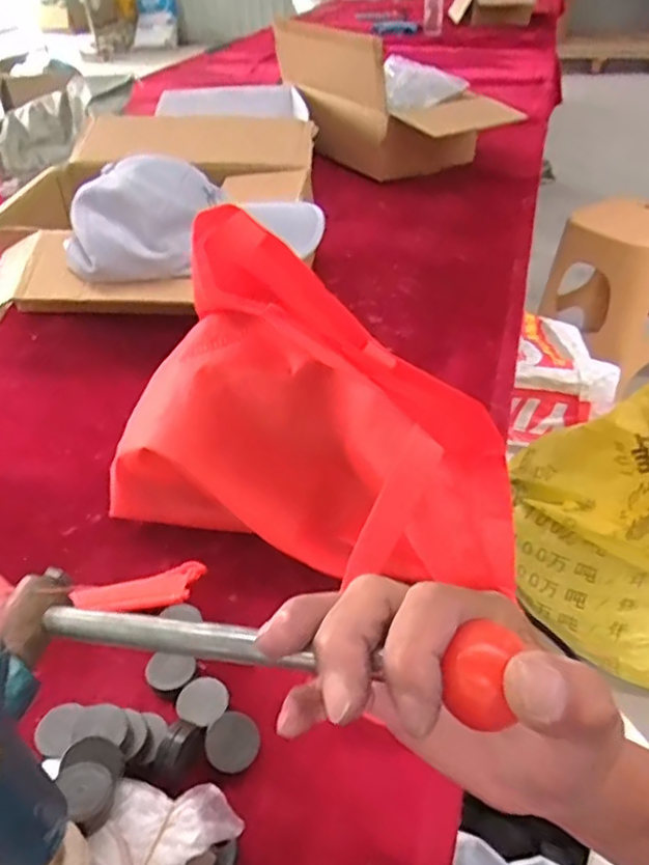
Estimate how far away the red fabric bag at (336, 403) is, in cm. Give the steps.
Edge pixels: (110, 466), (515, 588)
Real size: about 30.7 cm
Apparent size = sqrt((515 - 110)^2 + (588 - 466)^2) = 423 px
Focal length: about 640 px
Depth = focal length * real size / apparent size = 640 * 30.7 / 423 = 46.4 cm
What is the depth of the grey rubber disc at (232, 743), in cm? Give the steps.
Edge pixels: (232, 711), (232, 775)
Real size: about 3.9 cm
Apparent size = 775 - 711 = 64 px
Depth = focal length * real size / apparent size = 640 * 3.9 / 64 = 39.0 cm
